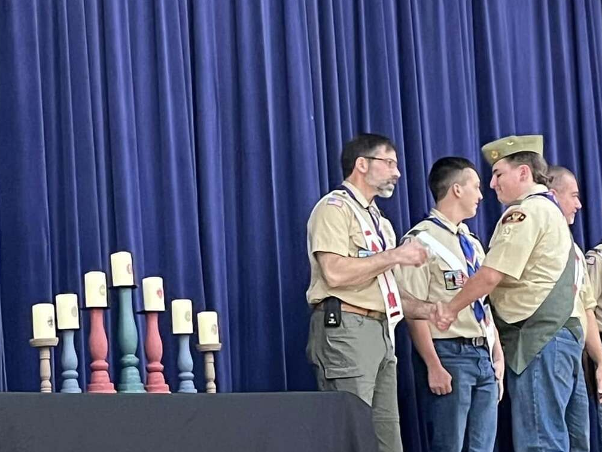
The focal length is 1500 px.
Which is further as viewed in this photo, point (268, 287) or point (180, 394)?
point (268, 287)

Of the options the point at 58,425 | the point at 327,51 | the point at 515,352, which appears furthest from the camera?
the point at 327,51

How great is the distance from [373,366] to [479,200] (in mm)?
818

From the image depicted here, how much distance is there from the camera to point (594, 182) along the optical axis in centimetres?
629

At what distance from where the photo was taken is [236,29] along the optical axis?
5.42 meters

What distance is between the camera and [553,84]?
6.34 metres

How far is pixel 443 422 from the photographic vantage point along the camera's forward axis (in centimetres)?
505

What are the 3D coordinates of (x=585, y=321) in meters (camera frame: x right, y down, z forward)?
(1.01, 0.34, 5.34)

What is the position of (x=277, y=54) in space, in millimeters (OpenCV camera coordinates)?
(-86, -623, 5490)

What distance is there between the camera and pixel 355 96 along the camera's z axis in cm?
569

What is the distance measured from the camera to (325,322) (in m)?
4.73

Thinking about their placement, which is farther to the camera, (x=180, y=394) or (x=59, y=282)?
(x=59, y=282)

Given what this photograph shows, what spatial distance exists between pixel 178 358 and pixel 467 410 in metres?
1.10

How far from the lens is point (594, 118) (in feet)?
21.0

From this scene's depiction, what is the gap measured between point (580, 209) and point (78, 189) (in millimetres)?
2277

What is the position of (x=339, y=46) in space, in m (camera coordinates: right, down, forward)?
(0.14, -0.67, 5.66)

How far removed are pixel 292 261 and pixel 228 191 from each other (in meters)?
0.34

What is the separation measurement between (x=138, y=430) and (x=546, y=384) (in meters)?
1.40

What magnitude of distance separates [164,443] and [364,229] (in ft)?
4.12

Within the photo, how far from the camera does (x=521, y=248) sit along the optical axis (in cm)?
453

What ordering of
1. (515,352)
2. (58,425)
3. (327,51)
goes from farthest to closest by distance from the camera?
(327,51), (515,352), (58,425)

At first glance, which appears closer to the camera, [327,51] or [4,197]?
[4,197]

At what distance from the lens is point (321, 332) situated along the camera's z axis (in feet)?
15.6
